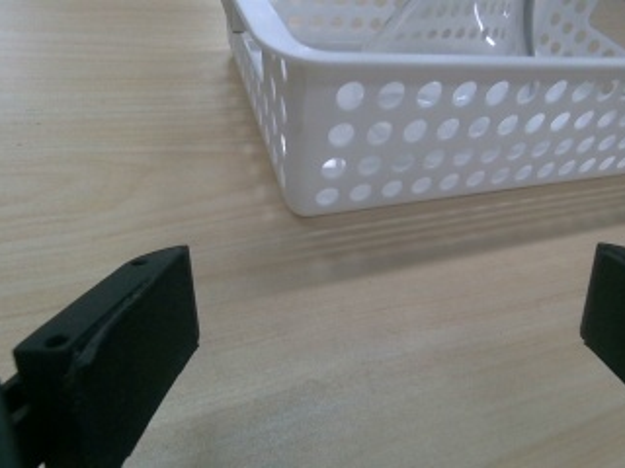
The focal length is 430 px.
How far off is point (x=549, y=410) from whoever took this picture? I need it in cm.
Roughly 13.3 cm
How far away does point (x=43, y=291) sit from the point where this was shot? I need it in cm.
Roughly 14.5 cm
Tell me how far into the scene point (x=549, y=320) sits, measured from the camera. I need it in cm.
Roughly 15.8 cm
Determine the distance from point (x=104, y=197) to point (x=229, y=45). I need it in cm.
Roughly 14.8 cm
